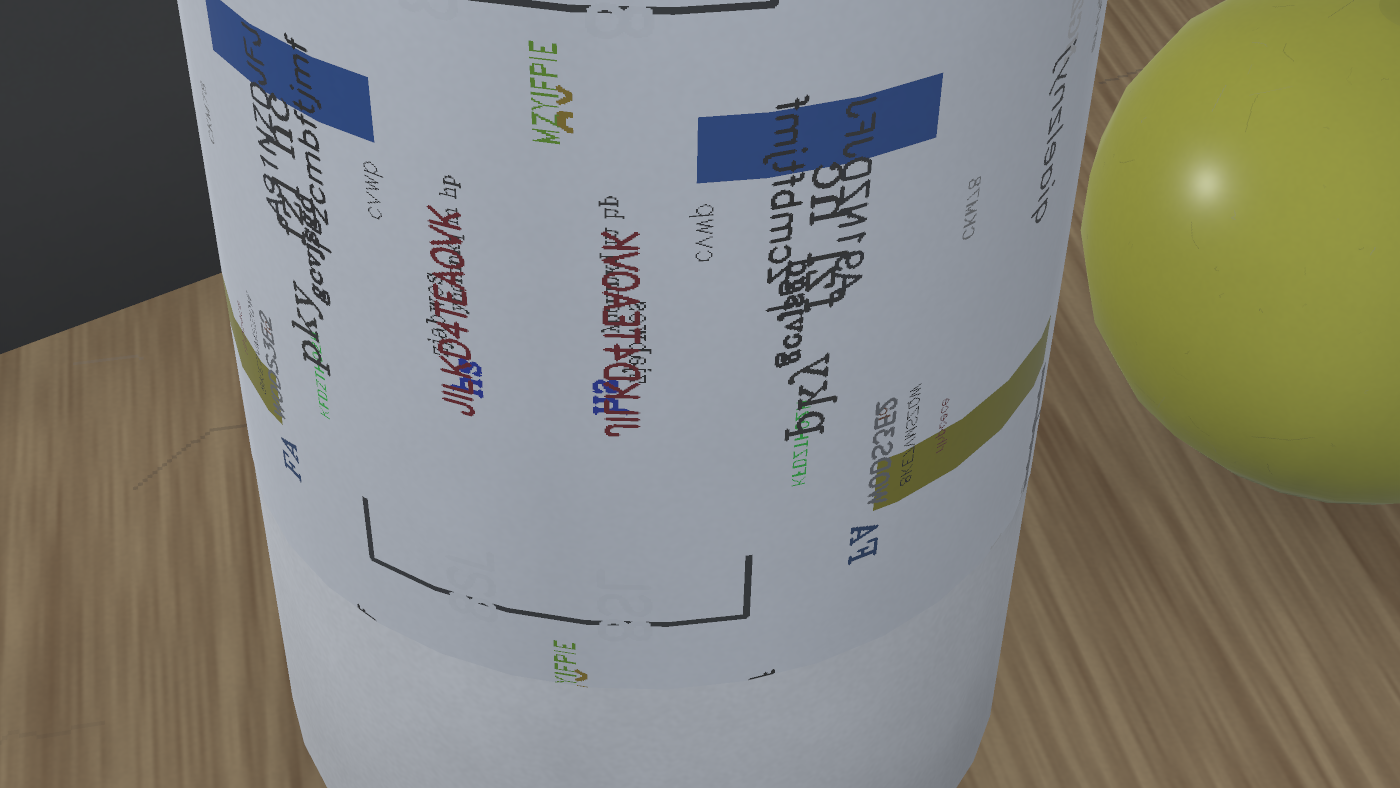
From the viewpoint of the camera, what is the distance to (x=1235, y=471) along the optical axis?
0.272 meters

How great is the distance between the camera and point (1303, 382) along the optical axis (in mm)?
248

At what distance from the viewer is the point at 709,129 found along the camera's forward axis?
162mm

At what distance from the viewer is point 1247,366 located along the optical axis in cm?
25.1

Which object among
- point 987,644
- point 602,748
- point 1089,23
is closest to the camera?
point 1089,23

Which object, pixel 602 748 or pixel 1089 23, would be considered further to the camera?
pixel 602 748

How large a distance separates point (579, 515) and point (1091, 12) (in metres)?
0.064

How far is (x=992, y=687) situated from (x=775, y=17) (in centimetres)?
11.5

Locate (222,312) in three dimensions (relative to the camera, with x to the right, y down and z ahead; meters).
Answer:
(-0.071, -0.012, 0.311)

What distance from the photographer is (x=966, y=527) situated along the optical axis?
21.0 centimetres

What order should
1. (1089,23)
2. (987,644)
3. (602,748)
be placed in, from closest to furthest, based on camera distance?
(1089,23)
(602,748)
(987,644)

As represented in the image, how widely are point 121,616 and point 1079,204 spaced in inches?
6.45

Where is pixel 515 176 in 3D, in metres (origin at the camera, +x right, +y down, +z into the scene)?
(-0.015, -0.017, 0.165)

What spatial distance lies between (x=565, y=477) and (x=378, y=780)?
0.060 m

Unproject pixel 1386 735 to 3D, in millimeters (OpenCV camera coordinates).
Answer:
(83, 41, 252)

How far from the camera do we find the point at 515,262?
171 mm

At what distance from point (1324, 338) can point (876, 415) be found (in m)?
0.081

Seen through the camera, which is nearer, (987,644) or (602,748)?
(602,748)

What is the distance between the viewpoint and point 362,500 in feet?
0.651

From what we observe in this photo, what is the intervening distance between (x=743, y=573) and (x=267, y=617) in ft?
0.302

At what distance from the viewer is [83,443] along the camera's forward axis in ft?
0.947

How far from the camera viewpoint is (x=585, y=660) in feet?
0.658
